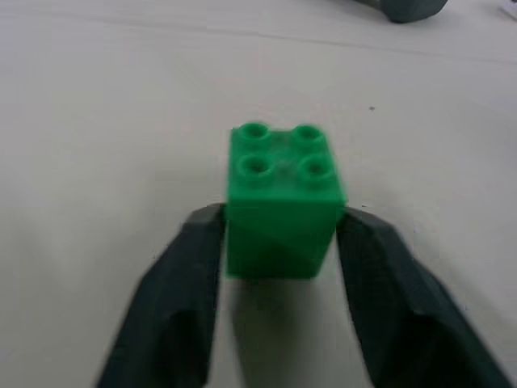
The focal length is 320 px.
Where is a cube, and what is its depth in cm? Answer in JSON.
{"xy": [282, 198], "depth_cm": 8.4}
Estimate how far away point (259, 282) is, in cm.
10.2
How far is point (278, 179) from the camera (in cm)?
9.0
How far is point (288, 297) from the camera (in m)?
0.096
